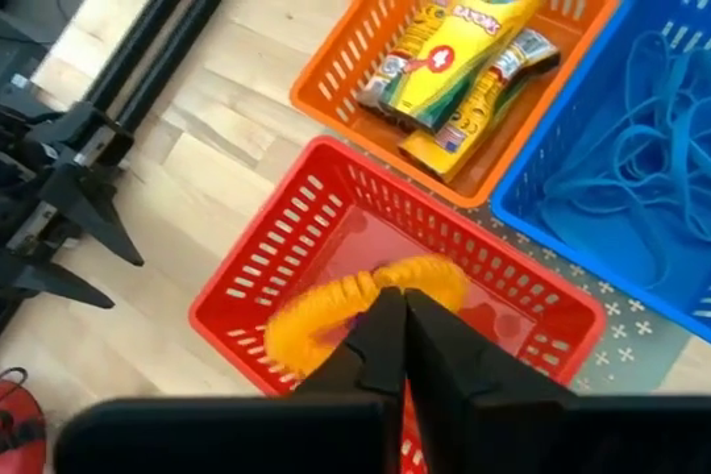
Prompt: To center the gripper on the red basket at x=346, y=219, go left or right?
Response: Left, I think.

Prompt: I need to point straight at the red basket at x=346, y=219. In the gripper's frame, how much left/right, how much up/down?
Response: The gripper should go 2.2 cm to the left and 2.4 cm down.

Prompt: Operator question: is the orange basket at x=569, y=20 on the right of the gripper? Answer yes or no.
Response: Yes.

